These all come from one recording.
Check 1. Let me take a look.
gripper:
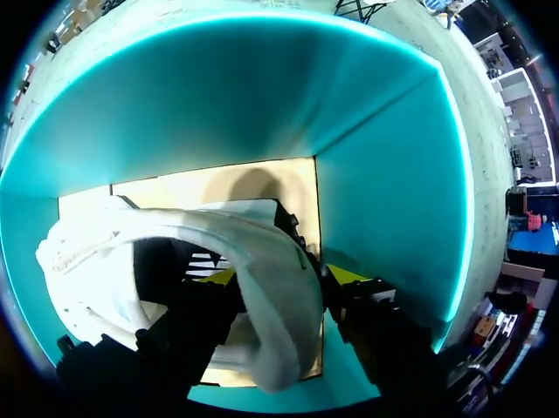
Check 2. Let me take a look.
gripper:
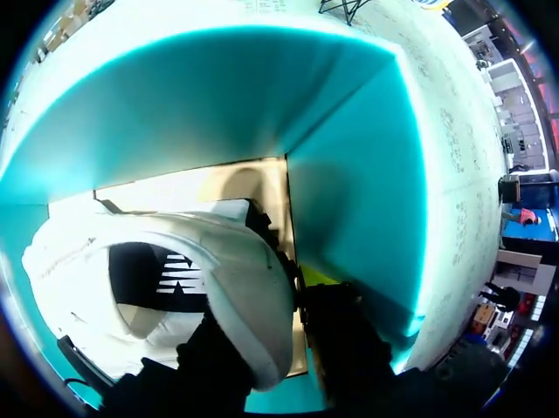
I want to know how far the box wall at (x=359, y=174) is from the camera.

6.7 cm.

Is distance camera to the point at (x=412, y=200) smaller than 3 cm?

No.

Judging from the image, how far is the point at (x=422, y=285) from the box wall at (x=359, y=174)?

4.6 cm.

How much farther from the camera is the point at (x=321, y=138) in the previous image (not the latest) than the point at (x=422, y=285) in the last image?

7.0 cm.

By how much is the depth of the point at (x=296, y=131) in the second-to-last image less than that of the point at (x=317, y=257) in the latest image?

2.5 cm.

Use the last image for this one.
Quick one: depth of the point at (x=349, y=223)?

7.9 cm.

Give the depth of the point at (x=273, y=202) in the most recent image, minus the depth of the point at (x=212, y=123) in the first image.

9.1 cm.

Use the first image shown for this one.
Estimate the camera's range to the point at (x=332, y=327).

14.9 cm.

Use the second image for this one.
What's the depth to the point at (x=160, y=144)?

8.1 cm.

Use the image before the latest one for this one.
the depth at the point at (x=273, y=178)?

15.6 cm.

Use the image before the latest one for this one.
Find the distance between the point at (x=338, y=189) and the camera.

12.4 cm.

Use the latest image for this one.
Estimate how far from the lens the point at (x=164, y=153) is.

9.4 cm.

